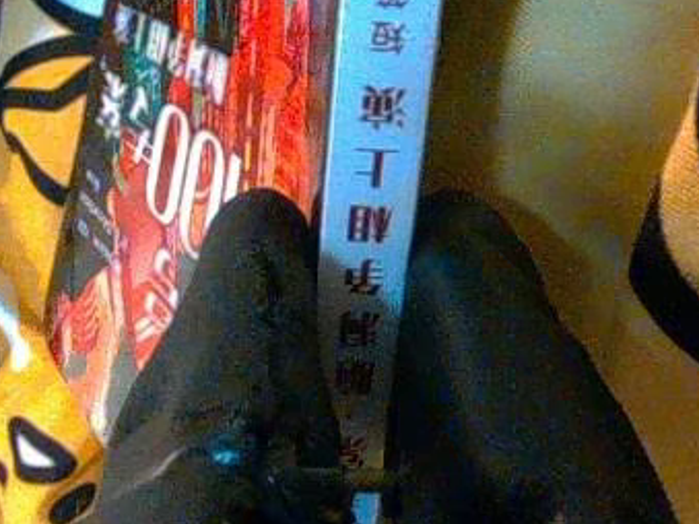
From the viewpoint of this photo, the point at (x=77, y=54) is 202 millimeters away.
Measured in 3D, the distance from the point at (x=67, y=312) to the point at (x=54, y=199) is 30 millimeters.
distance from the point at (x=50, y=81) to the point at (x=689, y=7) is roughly 165 millimeters
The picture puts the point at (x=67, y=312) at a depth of 208 millimeters.
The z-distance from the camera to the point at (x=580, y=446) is 66 millimeters.
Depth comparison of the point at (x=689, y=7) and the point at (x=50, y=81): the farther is the point at (x=50, y=81).
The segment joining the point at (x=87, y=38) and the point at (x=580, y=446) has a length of 171 millimeters.
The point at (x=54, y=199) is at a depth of 214 millimeters.
